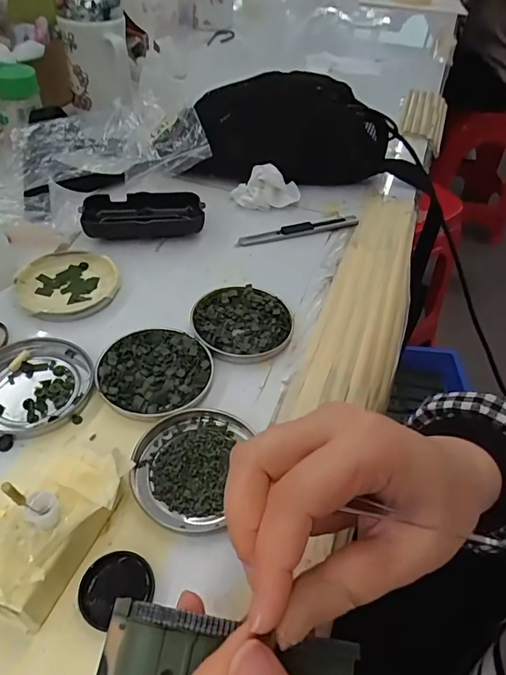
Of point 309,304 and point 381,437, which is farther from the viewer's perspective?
point 309,304

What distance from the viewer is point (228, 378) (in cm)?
34.2

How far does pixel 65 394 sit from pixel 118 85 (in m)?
0.432

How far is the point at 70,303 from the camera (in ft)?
1.261

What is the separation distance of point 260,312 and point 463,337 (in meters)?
1.295

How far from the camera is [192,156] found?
49.1 centimetres

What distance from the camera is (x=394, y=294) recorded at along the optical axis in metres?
0.424

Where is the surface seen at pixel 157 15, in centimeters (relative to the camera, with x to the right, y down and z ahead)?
(-17.2, -58.3, 87.1)

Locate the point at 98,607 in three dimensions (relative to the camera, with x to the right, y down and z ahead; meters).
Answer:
(-0.076, 0.133, 0.237)

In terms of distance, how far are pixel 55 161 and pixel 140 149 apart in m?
0.084

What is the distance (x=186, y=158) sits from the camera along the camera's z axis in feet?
1.627

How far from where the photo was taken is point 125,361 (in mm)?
341

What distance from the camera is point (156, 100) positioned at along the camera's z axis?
53.2 centimetres

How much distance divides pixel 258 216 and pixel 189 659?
41.2cm

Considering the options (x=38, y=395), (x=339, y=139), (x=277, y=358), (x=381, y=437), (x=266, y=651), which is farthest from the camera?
(x=339, y=139)

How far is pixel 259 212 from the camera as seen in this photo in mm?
504

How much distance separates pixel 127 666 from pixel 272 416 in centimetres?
17.5

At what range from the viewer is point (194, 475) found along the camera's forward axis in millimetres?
288

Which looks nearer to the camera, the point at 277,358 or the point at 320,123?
the point at 277,358

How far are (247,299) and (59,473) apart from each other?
199mm

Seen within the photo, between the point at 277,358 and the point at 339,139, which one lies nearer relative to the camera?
the point at 277,358

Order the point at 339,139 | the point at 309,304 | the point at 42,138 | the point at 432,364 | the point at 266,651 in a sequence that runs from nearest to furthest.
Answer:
1. the point at 266,651
2. the point at 309,304
3. the point at 42,138
4. the point at 339,139
5. the point at 432,364

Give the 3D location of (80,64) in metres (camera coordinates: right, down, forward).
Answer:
(-0.207, -0.326, 0.575)
